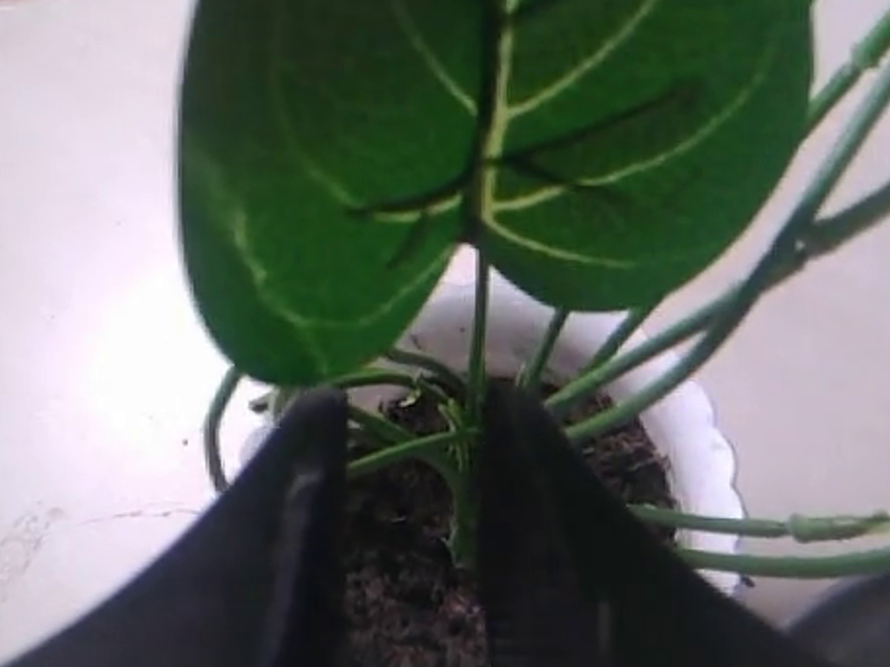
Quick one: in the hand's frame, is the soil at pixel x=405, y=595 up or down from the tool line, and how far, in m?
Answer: down 0.116 metres
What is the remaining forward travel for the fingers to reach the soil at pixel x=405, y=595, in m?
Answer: roughly 0.101 metres
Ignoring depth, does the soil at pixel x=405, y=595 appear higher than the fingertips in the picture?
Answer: no
